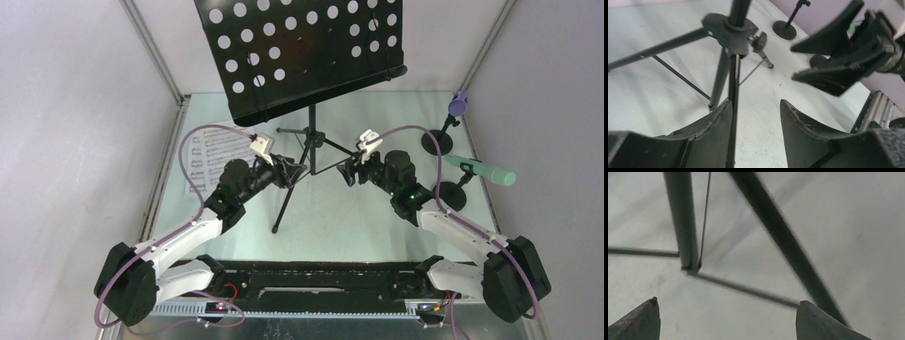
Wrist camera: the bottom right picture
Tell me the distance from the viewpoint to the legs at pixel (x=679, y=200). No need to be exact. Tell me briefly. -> Somewhere near 23 centimeters.
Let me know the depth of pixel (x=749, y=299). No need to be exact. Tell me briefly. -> The depth is 34 centimeters.
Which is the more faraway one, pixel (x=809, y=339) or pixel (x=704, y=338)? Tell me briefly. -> Pixel (x=704, y=338).
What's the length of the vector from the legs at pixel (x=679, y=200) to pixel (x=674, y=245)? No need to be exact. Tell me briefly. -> Best guess: 14 centimeters.
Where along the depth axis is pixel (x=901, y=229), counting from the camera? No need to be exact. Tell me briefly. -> The depth is 41 centimeters.
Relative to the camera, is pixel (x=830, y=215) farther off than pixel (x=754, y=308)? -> yes
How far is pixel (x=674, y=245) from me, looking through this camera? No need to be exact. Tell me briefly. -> Maybe 37 centimeters.
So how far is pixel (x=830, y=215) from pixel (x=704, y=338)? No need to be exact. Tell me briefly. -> It's about 21 centimeters.
